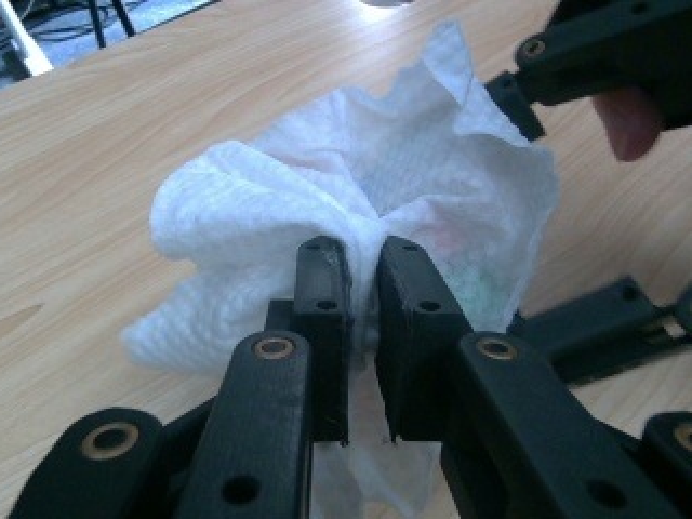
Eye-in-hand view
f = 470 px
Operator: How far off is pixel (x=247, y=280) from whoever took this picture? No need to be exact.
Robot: roughly 0.10 m
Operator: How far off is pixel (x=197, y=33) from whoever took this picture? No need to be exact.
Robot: roughly 0.34 m
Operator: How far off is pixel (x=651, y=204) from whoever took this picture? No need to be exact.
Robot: roughly 0.23 m
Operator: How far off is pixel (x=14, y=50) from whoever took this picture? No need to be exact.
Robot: roughly 1.43 m
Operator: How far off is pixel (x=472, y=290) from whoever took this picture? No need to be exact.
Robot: roughly 0.10 m
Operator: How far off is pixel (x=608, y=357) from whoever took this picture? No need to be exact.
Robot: roughly 0.10 m
